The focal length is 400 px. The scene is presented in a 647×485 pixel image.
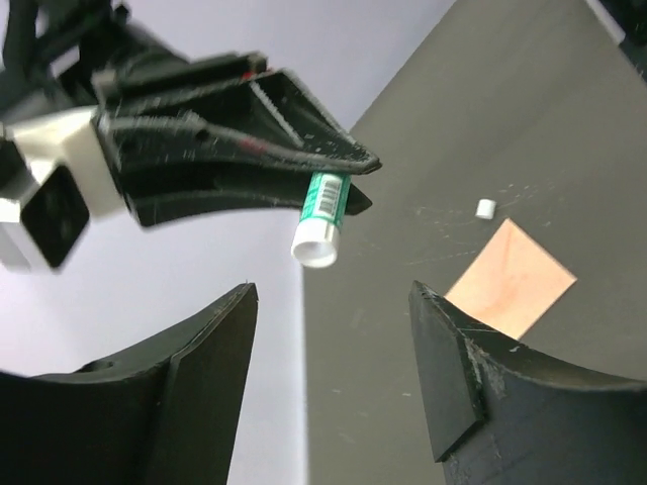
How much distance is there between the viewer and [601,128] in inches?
15.84

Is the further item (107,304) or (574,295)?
(107,304)

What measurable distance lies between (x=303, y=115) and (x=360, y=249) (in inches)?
21.64

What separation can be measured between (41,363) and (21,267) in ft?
1.900

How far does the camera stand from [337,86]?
880 millimetres

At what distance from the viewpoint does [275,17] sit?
746 mm

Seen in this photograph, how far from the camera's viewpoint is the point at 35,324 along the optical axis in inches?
25.61

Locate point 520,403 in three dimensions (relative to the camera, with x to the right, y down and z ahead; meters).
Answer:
(0.033, 0.027, 0.066)

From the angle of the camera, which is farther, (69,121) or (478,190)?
(478,190)

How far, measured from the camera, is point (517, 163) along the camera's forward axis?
1.587 ft

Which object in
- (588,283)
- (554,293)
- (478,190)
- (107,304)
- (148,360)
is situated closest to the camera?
(148,360)

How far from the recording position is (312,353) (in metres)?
0.814

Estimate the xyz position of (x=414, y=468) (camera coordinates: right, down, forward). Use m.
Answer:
(0.112, 0.293, 0.509)

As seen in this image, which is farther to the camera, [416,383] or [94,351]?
[94,351]

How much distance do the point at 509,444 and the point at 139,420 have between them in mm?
65

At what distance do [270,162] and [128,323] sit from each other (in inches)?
26.14

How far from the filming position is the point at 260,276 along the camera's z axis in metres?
0.925

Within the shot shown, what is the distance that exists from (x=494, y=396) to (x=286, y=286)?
0.886 m

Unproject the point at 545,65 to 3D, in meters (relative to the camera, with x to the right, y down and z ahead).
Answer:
(0.267, -0.219, 0.481)

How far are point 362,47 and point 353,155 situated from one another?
28.17 inches

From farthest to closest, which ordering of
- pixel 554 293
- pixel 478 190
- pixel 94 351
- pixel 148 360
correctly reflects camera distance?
pixel 94 351 > pixel 478 190 > pixel 554 293 > pixel 148 360

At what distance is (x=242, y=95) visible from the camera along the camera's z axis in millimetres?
203

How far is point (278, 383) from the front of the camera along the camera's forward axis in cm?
82.1
